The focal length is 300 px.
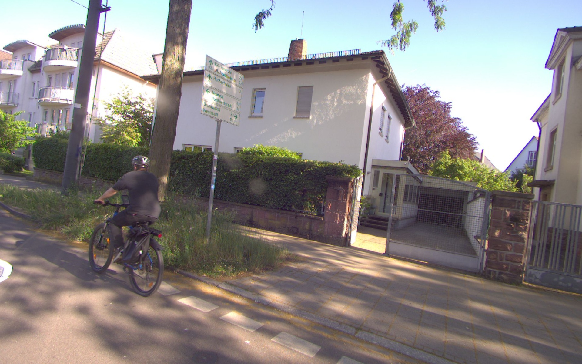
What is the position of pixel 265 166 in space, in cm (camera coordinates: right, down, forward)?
(-82, -67, 909)

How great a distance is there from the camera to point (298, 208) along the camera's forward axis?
877 centimetres

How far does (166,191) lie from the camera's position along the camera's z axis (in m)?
3.98

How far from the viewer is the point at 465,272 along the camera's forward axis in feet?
22.0

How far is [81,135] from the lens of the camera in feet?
28.6

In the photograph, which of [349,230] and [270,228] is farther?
[270,228]

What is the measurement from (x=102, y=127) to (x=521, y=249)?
21.4 m

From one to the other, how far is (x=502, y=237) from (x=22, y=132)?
101ft

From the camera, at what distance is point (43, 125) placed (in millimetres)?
23159

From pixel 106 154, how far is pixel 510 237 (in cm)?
1452

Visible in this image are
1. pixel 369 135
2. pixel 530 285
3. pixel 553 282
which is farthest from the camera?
pixel 369 135

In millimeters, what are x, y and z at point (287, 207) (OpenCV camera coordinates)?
(-129, 474, 8744)

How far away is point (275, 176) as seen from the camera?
29.2 feet

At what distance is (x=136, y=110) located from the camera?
20.3m

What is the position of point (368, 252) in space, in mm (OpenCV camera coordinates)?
(1967, 1538, 7710)

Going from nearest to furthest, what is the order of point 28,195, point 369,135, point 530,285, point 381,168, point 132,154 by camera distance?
point 530,285 < point 28,195 < point 132,154 < point 369,135 < point 381,168

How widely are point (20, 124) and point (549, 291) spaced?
31.9m

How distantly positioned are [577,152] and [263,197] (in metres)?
13.7

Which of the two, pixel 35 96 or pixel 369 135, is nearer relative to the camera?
pixel 369 135

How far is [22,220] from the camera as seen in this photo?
721 centimetres

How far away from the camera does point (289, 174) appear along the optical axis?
864cm

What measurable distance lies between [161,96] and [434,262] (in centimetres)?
713

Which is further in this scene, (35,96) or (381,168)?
(35,96)
